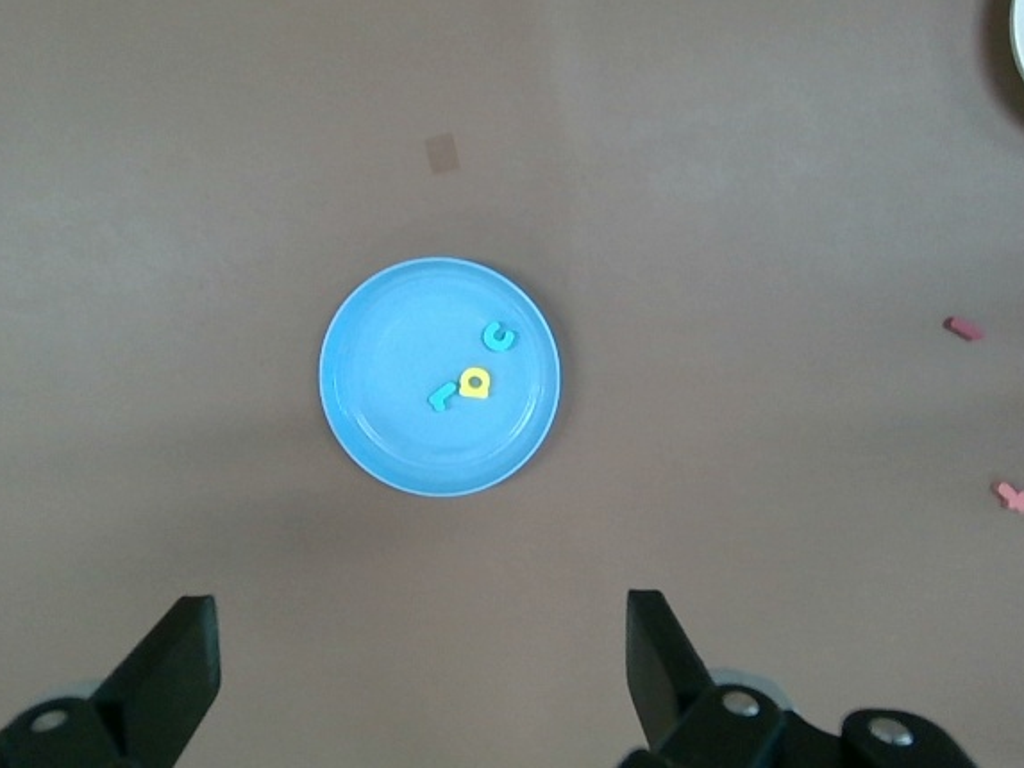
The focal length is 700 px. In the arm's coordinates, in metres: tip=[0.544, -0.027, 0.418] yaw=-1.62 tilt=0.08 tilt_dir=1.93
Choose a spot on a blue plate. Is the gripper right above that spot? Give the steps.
Blue plate: pixel (406, 334)
Spot straight below the gripper: (495, 361)
Gap right in the picture ≈ -0.073 m
Gap up in the picture ≈ 0.023 m
Picture right, in the arm's axes = (cos(yaw), sin(yaw)) = (cos(-1.62), sin(-1.62)) = (-0.049, -0.999)
Picture up, in the arm's axes = (-sin(yaw), cos(yaw)) = (0.999, -0.049)
Move = gap right × picture right + gap up × picture up = -0.073 × (-0.049, -0.999) + 0.023 × (0.999, -0.049) = (0.027, 0.072) m
Goal = tip + move = (0.544, -0.027) + (0.027, 0.072) = (0.571, 0.045) m
Distance to move = √(0.027² + 0.072²) = 0.077 m
Lined up (within 0.02 m)? 0.077 ≥ 0.02, so no
